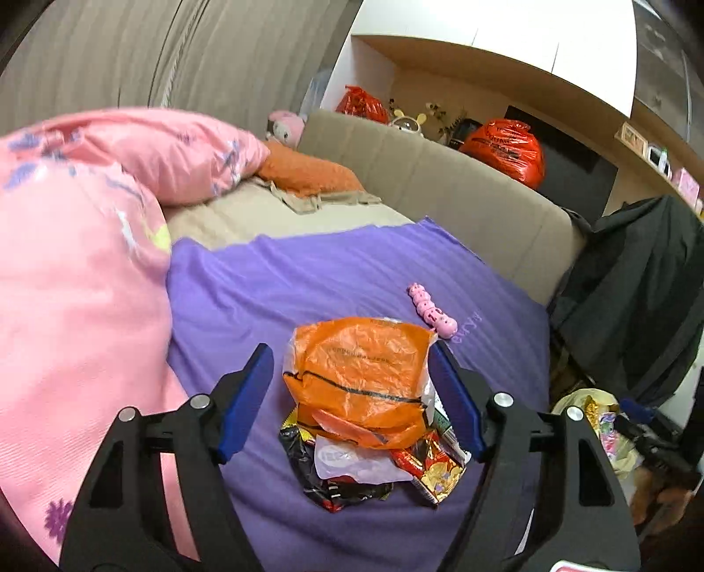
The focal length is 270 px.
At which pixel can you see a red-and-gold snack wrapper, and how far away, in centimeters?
(434, 475), 18.6 centimeters

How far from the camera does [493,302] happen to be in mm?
608

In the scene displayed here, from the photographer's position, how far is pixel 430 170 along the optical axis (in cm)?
97.3

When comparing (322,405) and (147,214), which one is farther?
(147,214)

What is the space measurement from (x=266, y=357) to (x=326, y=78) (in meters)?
1.693

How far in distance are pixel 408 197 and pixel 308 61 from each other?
1668 mm

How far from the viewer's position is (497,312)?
572 millimetres

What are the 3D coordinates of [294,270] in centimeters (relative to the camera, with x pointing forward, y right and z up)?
(44.9, -9.2, 1.8)

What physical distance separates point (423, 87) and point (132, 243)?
1.902 metres

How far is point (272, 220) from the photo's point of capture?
609mm

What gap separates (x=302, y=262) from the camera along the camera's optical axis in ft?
1.574

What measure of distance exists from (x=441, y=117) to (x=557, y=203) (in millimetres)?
878

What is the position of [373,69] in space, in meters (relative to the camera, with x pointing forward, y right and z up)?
(1.355, 0.160, 1.373)

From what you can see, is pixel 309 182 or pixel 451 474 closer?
pixel 451 474

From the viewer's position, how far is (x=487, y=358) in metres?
0.412

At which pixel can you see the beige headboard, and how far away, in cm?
[440,185], 95.7 cm

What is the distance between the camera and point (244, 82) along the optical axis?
145.9cm

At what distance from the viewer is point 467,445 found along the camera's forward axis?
64 millimetres

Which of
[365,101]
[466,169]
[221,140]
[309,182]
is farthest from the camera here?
[365,101]

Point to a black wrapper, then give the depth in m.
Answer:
(339, 489), 0.163 m
